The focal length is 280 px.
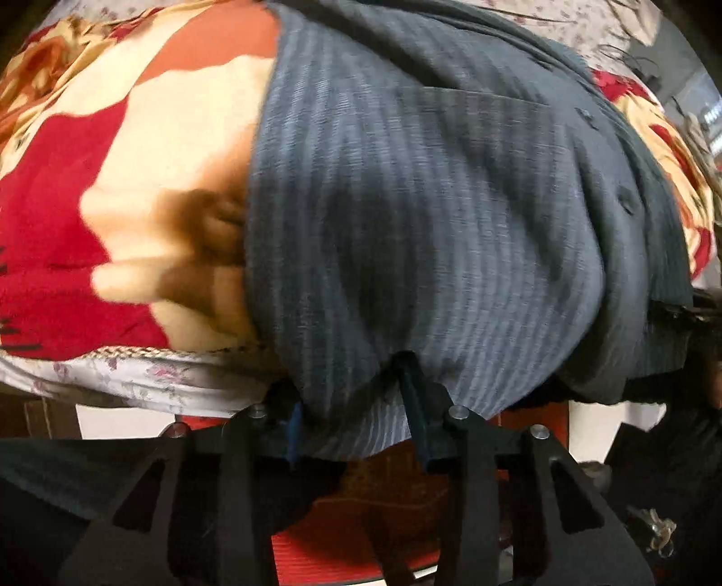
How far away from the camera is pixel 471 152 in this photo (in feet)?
0.28

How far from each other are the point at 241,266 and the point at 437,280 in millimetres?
68

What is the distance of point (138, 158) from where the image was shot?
73 mm

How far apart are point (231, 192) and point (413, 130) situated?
2.62 inches

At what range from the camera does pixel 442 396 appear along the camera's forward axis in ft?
0.28

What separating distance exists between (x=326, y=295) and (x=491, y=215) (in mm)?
69

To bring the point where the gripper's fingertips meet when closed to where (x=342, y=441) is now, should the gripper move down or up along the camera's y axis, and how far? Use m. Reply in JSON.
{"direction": "down", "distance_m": 0.028}

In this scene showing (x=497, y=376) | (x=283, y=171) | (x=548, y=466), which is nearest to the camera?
(x=548, y=466)

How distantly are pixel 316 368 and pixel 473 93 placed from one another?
11.3 centimetres

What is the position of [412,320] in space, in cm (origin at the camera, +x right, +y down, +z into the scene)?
(2.0, 0.9, 9.9)

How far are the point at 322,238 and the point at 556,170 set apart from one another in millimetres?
97

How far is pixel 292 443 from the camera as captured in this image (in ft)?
0.22

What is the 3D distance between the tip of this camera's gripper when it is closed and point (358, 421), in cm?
3.1

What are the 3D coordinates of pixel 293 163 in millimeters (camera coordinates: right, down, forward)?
(-20, -40, 77)

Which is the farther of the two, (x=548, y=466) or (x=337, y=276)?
(x=337, y=276)

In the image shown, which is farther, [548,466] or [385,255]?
[385,255]

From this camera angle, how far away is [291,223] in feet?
0.26

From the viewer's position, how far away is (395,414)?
113 mm

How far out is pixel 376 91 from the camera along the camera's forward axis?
0.08 metres

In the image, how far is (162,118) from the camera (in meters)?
0.08

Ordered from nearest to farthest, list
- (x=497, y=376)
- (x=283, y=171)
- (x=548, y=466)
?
1. (x=548, y=466)
2. (x=283, y=171)
3. (x=497, y=376)

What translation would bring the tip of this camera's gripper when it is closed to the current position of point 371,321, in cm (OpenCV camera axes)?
(0.5, -2.6, -3.3)

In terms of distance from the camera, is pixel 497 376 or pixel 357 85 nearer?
pixel 357 85

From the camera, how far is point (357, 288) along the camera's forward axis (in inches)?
3.67

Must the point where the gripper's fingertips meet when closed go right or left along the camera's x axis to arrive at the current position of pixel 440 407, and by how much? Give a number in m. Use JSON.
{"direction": "right", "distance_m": 0.026}

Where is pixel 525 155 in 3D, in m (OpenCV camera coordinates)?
(0.063, -0.053, 0.081)

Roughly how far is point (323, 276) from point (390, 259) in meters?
0.02
